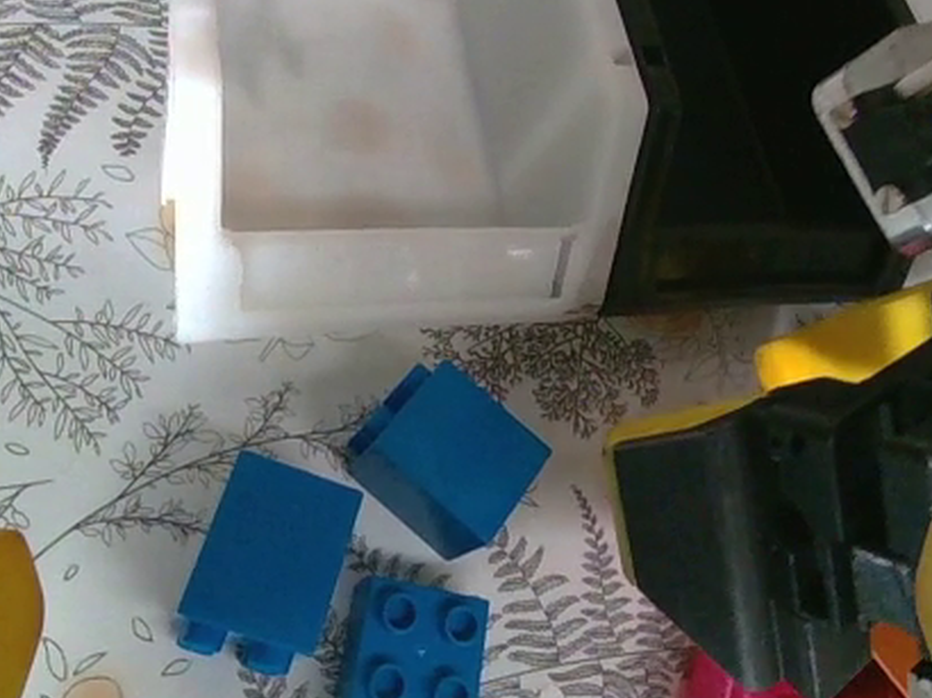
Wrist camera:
**To line up the gripper with the blue lego at <267, 569>, which way, right or left, should the blue lego at <267, 569> be moved in the camera's view?
1. left
2. right**
2.

**In photo terms, if a rope tied to the blue lego at <267, 569> is pulled leftwards, does the blue lego at <267, 569> move away from the centre or toward the centre?
1. toward the centre
2. away from the centre**
2.

